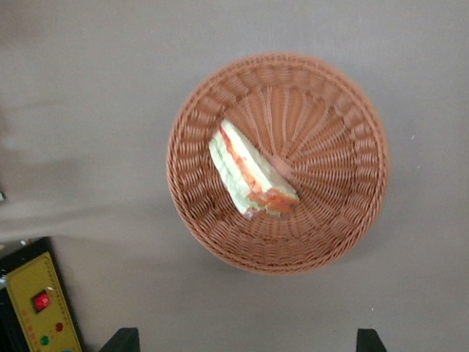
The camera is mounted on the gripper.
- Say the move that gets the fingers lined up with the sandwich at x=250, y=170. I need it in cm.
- The sideways and vertical offset from the gripper's axis to the sandwich at x=250, y=170 is 1.9 cm to the left and 5.9 cm up.
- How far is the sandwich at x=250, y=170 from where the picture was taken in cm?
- The distance between the lens and the sandwich at x=250, y=170 is 43.8 cm.
